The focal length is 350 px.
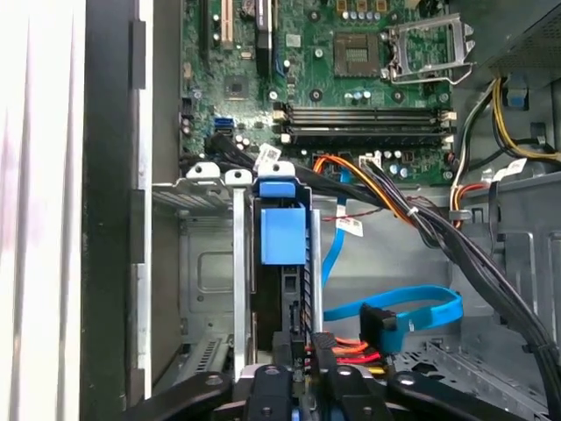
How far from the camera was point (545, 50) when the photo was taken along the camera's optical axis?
26.6 centimetres

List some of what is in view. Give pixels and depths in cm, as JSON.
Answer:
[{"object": "drive cage", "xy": [197, 189], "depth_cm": 18.9}, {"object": "disk", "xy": [282, 264], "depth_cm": 16.4}]

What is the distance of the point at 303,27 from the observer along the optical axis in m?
0.32

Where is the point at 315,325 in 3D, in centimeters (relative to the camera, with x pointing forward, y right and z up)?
(17.1, 1.8, -5.5)

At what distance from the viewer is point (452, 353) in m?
0.30

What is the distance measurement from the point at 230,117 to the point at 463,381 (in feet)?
0.91

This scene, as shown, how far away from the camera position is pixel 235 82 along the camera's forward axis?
12.32 inches

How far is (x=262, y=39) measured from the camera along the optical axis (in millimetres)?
247

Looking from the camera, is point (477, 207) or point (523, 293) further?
point (477, 207)

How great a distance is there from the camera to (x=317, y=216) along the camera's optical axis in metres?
0.17

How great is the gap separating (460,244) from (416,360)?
4.71 inches

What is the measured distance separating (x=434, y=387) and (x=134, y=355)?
0.12 meters

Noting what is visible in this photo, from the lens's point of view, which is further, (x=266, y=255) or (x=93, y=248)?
(x=266, y=255)

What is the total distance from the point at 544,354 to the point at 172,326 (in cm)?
24.6

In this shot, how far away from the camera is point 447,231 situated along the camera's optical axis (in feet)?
0.80

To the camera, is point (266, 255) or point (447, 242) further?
point (447, 242)

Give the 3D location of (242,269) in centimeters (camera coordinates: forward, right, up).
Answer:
(16.5, -1.7, -2.6)

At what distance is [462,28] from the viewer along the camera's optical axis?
0.979 feet
